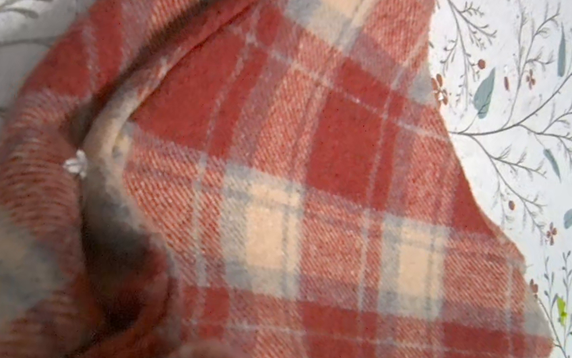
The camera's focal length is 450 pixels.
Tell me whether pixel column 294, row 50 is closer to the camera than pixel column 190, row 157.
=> no
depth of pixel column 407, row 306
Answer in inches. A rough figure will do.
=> ~9 in
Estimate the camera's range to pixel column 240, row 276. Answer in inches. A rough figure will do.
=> ~6 in
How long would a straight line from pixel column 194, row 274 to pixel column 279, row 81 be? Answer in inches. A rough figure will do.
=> ~3 in
